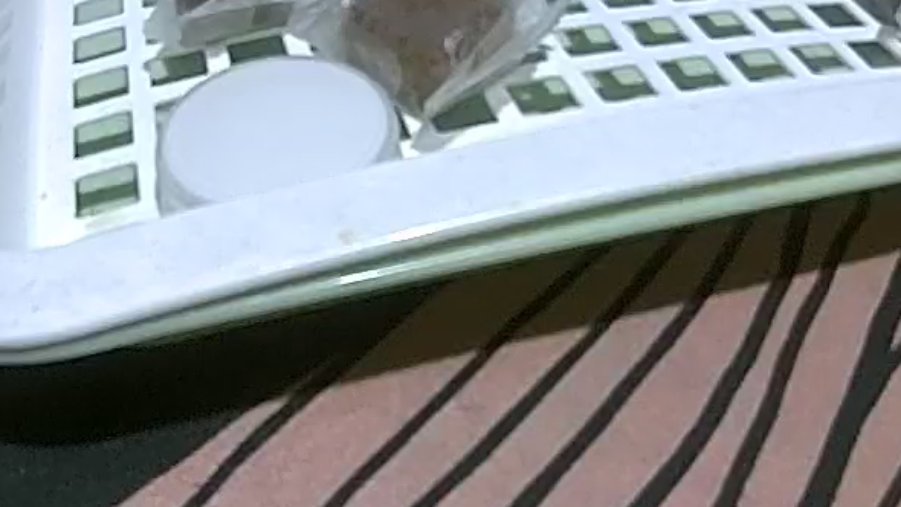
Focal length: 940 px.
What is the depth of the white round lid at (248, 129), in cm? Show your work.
Actual size ~ 3.6 cm
Endpoints: (159, 149), (387, 98)
Size in pixels = sqrt((387 - 159)**2 + (149 - 98)**2) = 234 px
Depth = focal length * actual size / size in pixels = 940 * 3.6 / 234 = 14.5 cm
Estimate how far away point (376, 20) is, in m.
0.148
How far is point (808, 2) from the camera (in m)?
0.181
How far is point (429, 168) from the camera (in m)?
0.110
